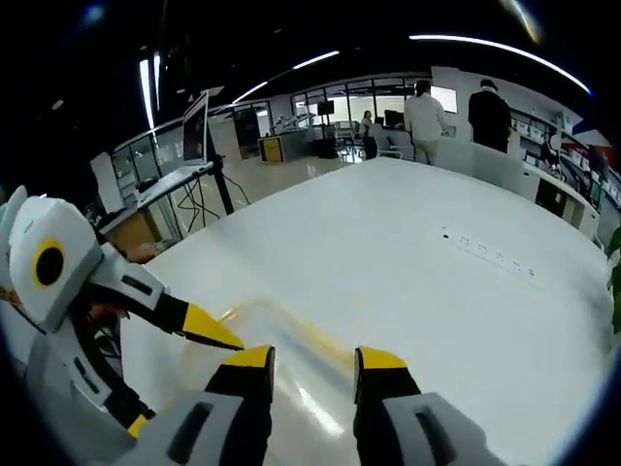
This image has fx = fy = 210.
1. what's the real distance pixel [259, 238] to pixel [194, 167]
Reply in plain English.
The distance from pixel [259, 238] to pixel [194, 167] is 38.0 cm.
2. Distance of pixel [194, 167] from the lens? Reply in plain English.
The distance between the lens and pixel [194, 167] is 54.0 cm.
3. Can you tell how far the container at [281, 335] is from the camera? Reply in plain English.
Relative to the camera, the container at [281, 335] sits at a depth of 22.3 cm.
